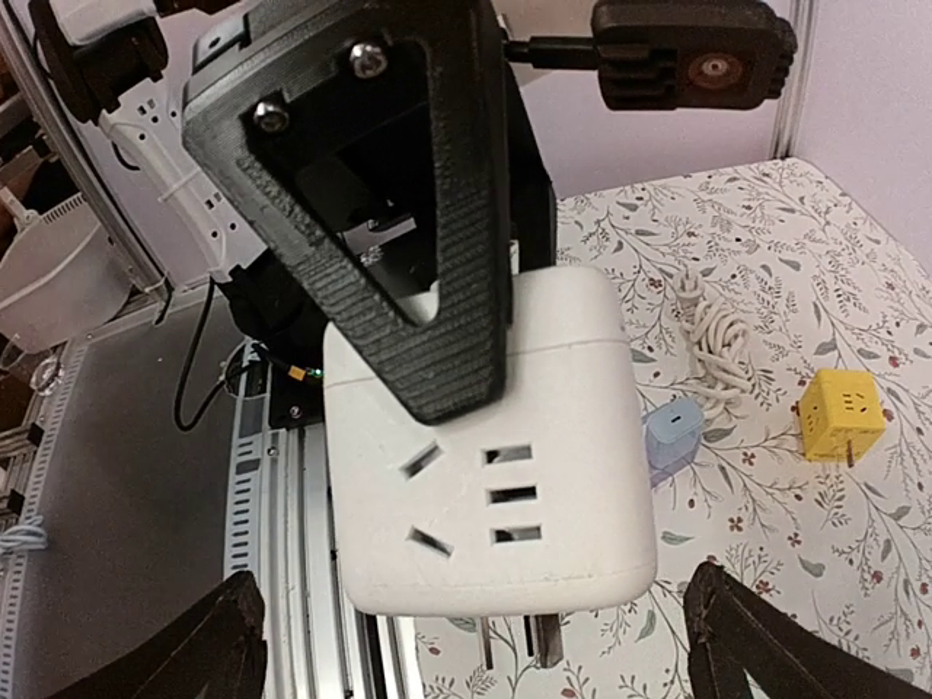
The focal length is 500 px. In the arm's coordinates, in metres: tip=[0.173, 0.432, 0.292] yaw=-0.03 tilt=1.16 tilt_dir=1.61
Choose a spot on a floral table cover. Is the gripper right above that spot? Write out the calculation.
Floral table cover: at (830, 539)
Going straight down, the gripper lands at: (473, 603)
Offset right in the image ≈ 0.251 m
Offset up in the image ≈ 0.062 m
Image right, in the arm's axes = (cos(yaw), sin(yaw)) = (cos(-0.03), sin(-0.03)) = (1.000, -0.030)
Image up, in the arm's axes = (-sin(yaw), cos(yaw)) = (0.030, 1.000)
Move = offset right × image right + offset up × image up = 0.251 × (1.000, -0.030) + 0.062 × (0.030, 1.000) = (0.253, 0.054) m
Target = tip + move = (0.173, 0.432) + (0.253, 0.054) = (0.426, 0.486) m
Length of the move = √(0.253² + 0.054²) = 0.259 m
Lined up (within 0.02 m)? 0.259 ≥ 0.02, so no
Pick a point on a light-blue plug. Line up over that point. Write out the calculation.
Light-blue plug: at (674, 425)
Going straight down, the gripper lands at: (473, 603)
Offset right in the image ≈ 0.115 m
Offset up in the image ≈ 0.155 m
Image right, in the arm's axes = (cos(yaw), sin(yaw)) = (cos(-0.03), sin(-0.03)) = (1.000, -0.030)
Image up, in the arm's axes = (-sin(yaw), cos(yaw)) = (0.030, 1.000)
Move = offset right × image right + offset up × image up = 0.115 × (1.000, -0.030) + 0.155 × (0.030, 1.000) = (0.120, 0.152) m
Target = tip + move = (0.173, 0.432) + (0.120, 0.152) = (0.293, 0.584) m
Length of the move = √(0.120² + 0.152²) = 0.194 m
Lined up before the move (within 0.02 m)? 0.194 ≥ 0.02, so no
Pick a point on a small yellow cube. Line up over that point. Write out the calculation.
Small yellow cube: at (839, 407)
Going straight down, the gripper lands at: (473, 603)
Offset right in the image ≈ 0.268 m
Offset up in the image ≈ 0.152 m
Image right, in the arm's axes = (cos(yaw), sin(yaw)) = (cos(-0.03), sin(-0.03)) = (1.000, -0.030)
Image up, in the arm's axes = (-sin(yaw), cos(yaw)) = (0.030, 1.000)
Move = offset right × image right + offset up × image up = 0.268 × (1.000, -0.030) + 0.152 × (0.030, 1.000) = (0.273, 0.144) m
Target = tip + move = (0.173, 0.432) + (0.273, 0.144) = (0.446, 0.576) m
Length of the move = √(0.273² + 0.144²) = 0.309 m
Lined up before the move (within 0.02 m)? 0.309 ≥ 0.02, so no
